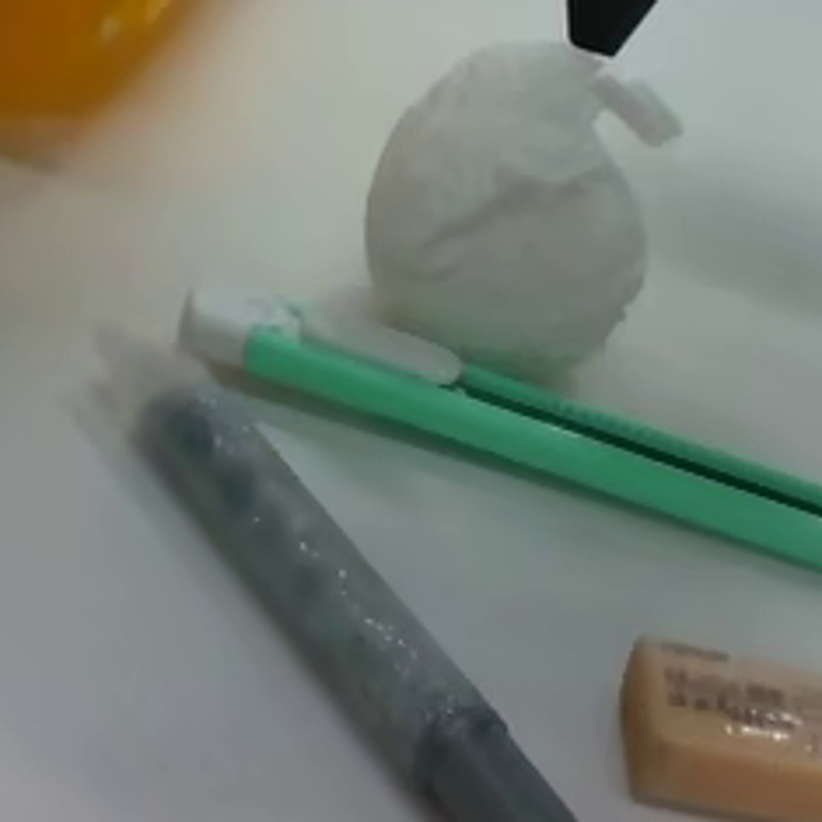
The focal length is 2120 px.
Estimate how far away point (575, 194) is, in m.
0.353
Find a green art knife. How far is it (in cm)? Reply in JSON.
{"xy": [564, 424], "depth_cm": 36.3}
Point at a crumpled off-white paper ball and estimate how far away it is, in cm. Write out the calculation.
Location: (505, 215)
Opposite edges: (386, 150), (646, 254)
Span in the image = sqrt((646 - 386)^2 + (254 - 150)^2) = 280 px
Actual span ≈ 4.8 cm
Distance from the camera = focal length * actual span / span in the image = 2120 * 4.8 / 280 = 36.3 cm
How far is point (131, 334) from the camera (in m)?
0.372
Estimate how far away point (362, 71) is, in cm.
48.3
